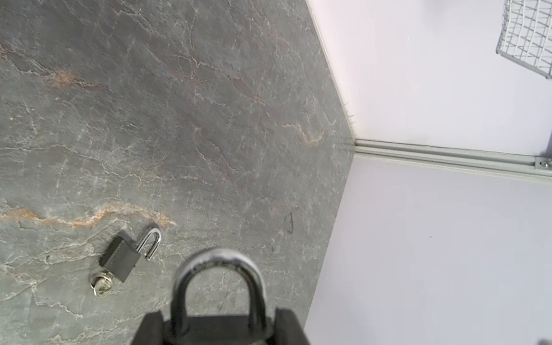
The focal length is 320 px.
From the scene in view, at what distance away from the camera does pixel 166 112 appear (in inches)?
12.38

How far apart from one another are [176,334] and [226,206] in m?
0.351

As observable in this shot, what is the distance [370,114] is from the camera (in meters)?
0.835

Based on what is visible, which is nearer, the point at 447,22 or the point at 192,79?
the point at 192,79

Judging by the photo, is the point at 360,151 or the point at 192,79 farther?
the point at 360,151

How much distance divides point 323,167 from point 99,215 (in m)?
0.521

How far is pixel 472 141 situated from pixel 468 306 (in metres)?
0.327

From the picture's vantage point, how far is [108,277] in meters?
0.277

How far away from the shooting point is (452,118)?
2.530ft

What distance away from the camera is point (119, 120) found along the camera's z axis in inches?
10.53

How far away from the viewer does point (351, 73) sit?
72.7 centimetres

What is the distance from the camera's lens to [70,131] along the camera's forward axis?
0.230 m

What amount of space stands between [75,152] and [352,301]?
0.685 meters

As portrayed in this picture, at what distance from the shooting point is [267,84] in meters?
0.479

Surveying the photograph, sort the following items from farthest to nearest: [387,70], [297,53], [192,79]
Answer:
[387,70] → [297,53] → [192,79]

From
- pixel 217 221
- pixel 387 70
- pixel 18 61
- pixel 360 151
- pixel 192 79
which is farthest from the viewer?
pixel 360 151

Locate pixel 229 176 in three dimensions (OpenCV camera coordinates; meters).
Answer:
(-0.064, 0.004, 0.428)

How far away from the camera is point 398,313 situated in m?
0.755

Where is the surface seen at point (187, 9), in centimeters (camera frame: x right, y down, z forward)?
(-9.3, -16.1, 31.9)

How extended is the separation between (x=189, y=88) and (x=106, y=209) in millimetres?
148

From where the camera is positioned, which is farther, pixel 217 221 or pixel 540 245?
pixel 540 245

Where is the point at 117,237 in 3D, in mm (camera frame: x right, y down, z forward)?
(-145, 56, 280)

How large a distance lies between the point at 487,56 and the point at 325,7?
0.276 m
